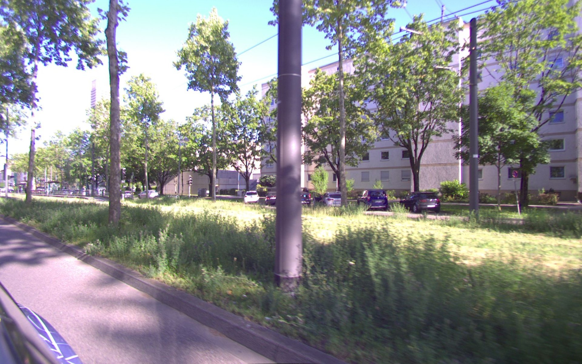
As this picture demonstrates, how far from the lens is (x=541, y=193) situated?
31.1 meters

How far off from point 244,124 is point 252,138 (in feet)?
15.3

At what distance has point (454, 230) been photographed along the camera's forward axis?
32.6ft

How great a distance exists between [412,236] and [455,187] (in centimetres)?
2614

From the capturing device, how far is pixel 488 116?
19704mm

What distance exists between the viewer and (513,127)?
60.6 ft

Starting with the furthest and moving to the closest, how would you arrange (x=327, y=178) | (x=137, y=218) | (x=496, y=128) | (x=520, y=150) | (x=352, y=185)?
(x=327, y=178) → (x=352, y=185) → (x=520, y=150) → (x=496, y=128) → (x=137, y=218)

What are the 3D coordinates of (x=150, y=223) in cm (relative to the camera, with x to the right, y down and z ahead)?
(-418, 126, 927)

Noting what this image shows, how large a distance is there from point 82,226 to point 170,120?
59437mm

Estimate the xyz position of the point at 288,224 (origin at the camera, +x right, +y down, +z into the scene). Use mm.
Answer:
(81, 1610, 11485)

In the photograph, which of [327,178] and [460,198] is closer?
[460,198]

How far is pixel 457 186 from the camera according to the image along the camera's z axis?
102ft

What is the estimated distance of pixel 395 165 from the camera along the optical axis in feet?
134

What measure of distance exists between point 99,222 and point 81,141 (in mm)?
48743

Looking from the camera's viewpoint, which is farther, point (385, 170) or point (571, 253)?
point (385, 170)

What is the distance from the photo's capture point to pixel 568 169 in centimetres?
2985

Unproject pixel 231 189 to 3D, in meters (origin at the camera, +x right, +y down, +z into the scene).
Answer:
(-12.11, 1.77, 66.72)

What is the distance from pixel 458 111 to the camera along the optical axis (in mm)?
23519

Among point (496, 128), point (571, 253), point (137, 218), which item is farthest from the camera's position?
point (496, 128)

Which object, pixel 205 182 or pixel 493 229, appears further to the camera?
pixel 205 182

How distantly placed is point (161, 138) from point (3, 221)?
47.7 meters

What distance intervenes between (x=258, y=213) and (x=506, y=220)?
11.6m

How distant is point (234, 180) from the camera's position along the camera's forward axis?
72.1 metres
